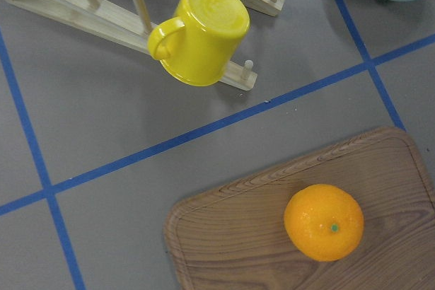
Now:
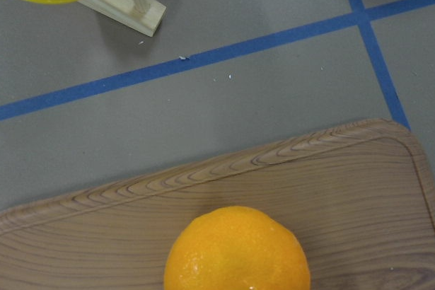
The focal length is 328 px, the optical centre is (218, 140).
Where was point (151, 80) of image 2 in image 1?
[250, 117]
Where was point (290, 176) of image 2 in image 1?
[340, 165]
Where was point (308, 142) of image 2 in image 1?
[348, 144]
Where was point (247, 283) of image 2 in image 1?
[336, 219]
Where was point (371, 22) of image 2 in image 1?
[376, 66]
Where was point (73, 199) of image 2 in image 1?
[220, 191]
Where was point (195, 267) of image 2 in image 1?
[308, 214]
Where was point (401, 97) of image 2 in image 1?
[398, 111]
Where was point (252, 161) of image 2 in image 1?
[318, 159]
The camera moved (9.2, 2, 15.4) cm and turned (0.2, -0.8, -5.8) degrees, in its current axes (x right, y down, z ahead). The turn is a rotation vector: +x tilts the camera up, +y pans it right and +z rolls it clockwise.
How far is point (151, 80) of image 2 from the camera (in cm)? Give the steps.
In image 1: (250, 117)
Lens distortion: small
Corrected for the turn = (250, 117) rotated by (-0.2, 0.8, 5.8) degrees = (257, 122)
Disparity in x = 257 - 151 = 106 px
Pixels from centre = 257 - 218 = 39 px
Depth = (focal length * move right - pixels from centre * move ahead) / disparity = (328 * 9.2 - 39 * 15.4) / 106 = (3017.6 - 600.6) / 106 = 2417 / 106 = 22.8 cm
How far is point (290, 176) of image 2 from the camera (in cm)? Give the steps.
In image 1: (340, 165)
Lens distortion: small
Corrected for the turn = (340, 165) rotated by (-0.2, 0.8, 5.8) degrees = (342, 179)
Disparity in x = 342 - 290 = 52 px
Pixels from centre = 342 - 218 = 124 px
Depth = (focal length * move right - pixels from centre * move ahead) / disparity = (328 * 9.2 - 124 * 15.4) / 52 = (3017.6 - 1909.6) / 52 = 1108 / 52 = 21.3 cm
